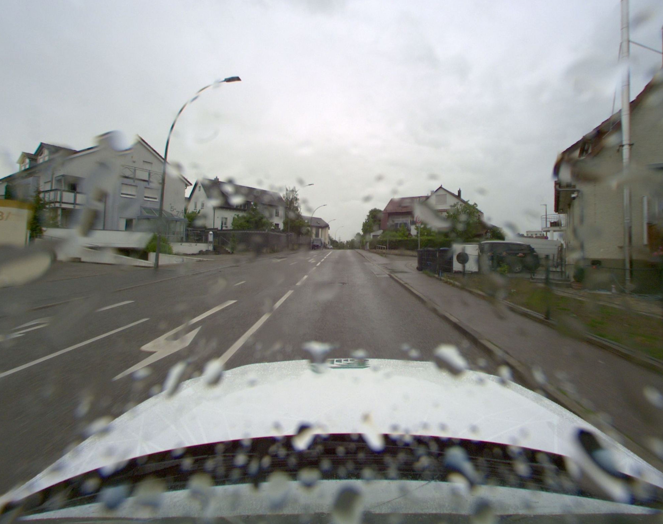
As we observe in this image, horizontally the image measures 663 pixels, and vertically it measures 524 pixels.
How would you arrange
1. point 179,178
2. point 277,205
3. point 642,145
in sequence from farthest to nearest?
point 277,205
point 179,178
point 642,145

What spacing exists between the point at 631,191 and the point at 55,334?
1517 centimetres

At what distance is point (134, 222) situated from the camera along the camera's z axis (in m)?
28.7

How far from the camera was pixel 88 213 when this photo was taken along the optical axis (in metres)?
27.0

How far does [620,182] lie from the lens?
10.1 metres

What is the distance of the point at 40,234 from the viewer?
76.9 ft

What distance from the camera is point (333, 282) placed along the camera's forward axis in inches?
471

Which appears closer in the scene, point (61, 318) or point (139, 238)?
point (61, 318)

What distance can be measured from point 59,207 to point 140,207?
18.1 ft

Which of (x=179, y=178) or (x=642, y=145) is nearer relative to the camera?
(x=642, y=145)

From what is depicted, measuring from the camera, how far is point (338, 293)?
9.20 metres

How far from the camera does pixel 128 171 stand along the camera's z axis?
27881mm

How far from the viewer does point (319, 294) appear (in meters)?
9.29

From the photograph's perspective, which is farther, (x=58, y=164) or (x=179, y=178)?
(x=179, y=178)

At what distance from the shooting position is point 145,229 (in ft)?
92.1

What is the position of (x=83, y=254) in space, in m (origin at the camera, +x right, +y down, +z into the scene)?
(-14.47, -0.46, 19.35)

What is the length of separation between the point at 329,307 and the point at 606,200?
988 centimetres

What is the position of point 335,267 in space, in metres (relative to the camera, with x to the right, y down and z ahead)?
(0.24, 0.25, 19.00)

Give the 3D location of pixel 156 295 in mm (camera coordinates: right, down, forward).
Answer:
(-5035, 939, 9611)

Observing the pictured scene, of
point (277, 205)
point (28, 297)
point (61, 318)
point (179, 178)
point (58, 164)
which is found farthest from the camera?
point (277, 205)

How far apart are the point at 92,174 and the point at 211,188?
2433cm

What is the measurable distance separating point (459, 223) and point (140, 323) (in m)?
36.6

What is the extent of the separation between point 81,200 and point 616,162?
108 ft
